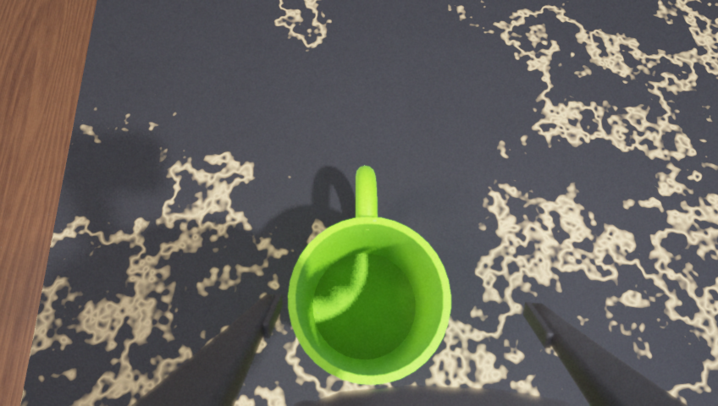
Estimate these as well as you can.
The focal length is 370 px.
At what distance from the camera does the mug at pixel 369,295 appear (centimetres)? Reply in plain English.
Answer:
The distance between the lens and the mug at pixel 369,295 is 22.2 centimeters.
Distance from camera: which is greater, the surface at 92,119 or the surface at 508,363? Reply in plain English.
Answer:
As for the surface at 92,119 and the surface at 508,363, the farther away is the surface at 92,119.
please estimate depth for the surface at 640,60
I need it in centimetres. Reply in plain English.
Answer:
The depth at the surface at 640,60 is 28.4 centimeters.
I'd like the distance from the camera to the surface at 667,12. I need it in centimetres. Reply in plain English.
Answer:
The surface at 667,12 lies at roughly 29.9 centimeters from the camera.
